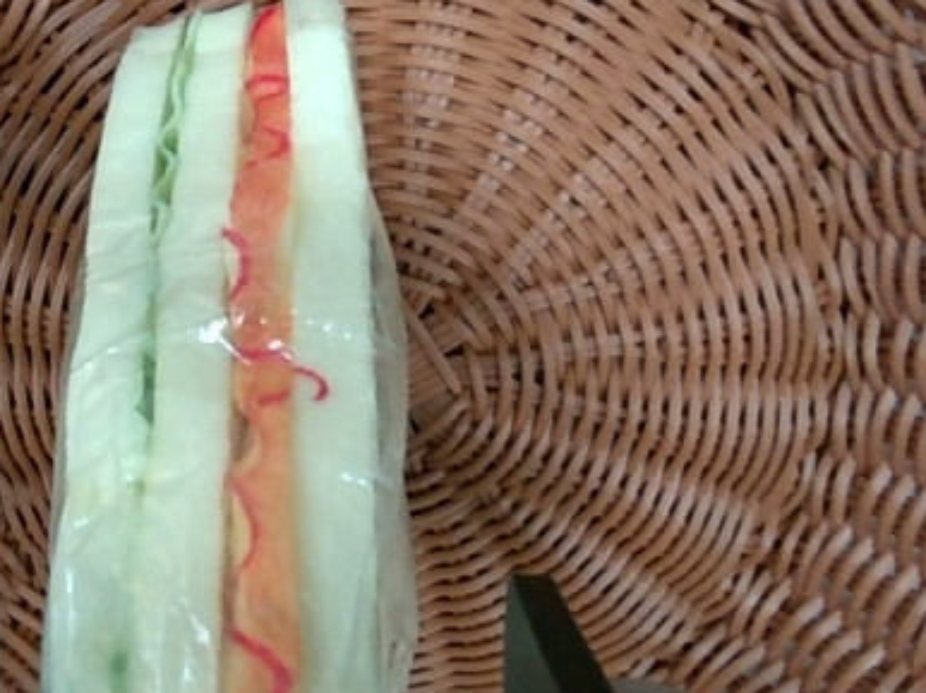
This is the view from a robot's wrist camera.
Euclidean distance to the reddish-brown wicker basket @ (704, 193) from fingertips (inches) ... 5
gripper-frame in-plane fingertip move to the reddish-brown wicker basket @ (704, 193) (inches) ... 4 to the right, 3 up
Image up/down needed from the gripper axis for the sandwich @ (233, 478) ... up
